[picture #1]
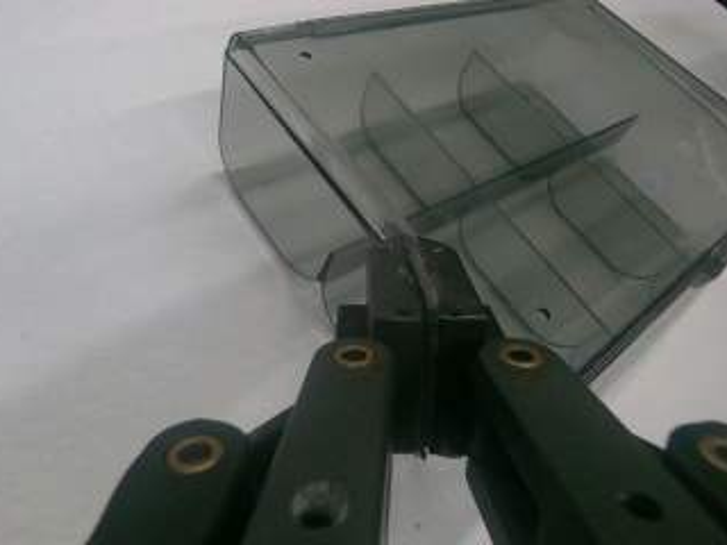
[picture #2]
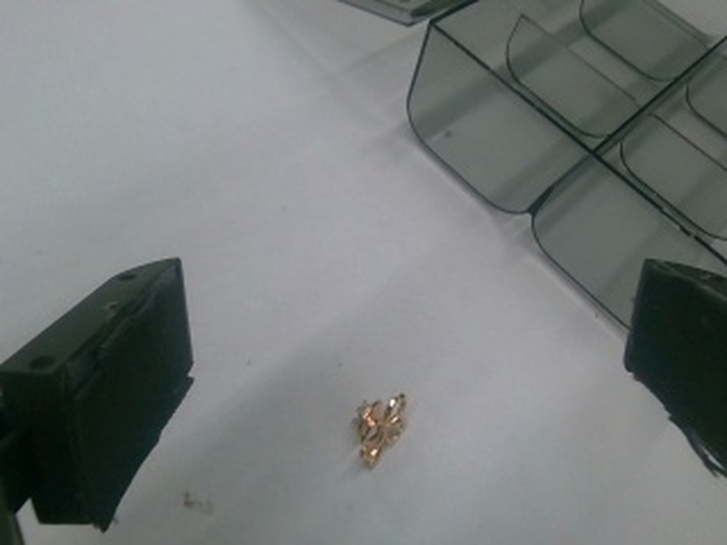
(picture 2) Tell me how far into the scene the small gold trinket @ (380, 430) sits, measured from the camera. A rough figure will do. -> 14 cm
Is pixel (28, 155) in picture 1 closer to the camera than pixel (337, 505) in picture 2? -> No
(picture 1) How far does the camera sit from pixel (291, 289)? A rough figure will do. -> 15 cm
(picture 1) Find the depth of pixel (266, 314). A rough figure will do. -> 15 cm
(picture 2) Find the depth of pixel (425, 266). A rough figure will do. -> 16 cm
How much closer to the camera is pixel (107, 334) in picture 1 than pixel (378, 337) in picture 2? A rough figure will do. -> 2 cm
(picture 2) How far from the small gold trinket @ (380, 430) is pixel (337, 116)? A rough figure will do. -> 12 cm
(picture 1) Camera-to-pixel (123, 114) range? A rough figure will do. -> 17 cm
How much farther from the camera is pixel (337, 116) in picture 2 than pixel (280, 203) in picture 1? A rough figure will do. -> 3 cm
